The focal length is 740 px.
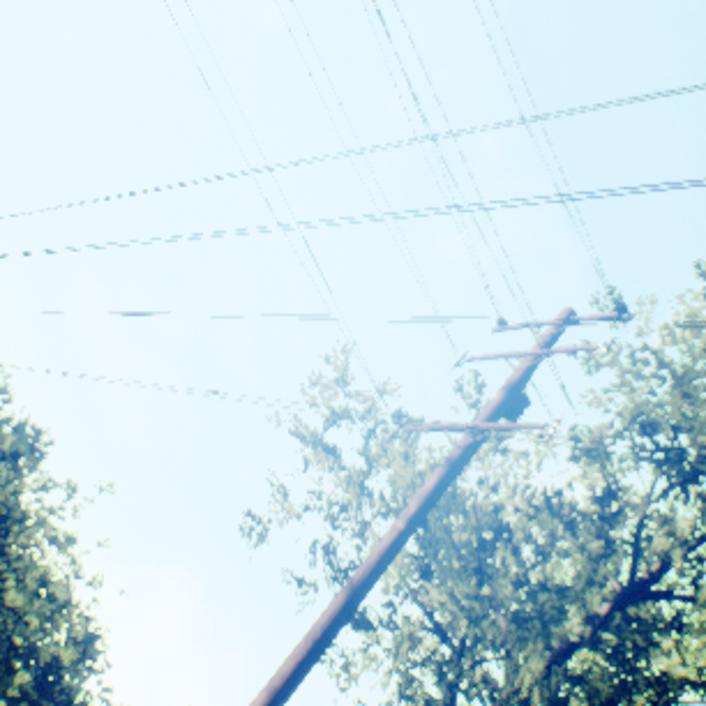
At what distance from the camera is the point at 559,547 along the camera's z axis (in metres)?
13.7

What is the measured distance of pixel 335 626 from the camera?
757cm

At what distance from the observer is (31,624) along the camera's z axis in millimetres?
58687

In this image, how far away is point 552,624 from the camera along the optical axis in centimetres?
1402

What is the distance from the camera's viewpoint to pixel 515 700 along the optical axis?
14.0m

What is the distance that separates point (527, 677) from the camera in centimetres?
1496
